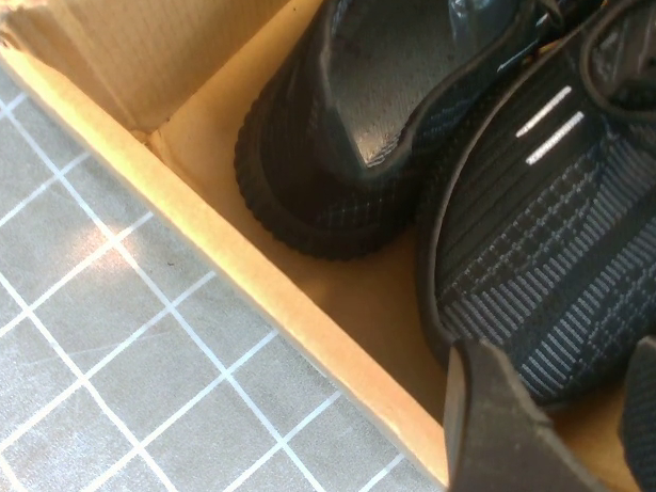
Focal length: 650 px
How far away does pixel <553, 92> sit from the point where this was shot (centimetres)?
I'd say 22.2 cm.
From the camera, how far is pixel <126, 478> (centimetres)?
28.6 cm or so.
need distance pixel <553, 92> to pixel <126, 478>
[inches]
Roughly 9.3 in.
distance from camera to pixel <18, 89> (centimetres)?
Approximately 31.0 cm.
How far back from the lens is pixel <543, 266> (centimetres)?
Roughly 20.8 cm.
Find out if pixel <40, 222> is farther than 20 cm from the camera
yes
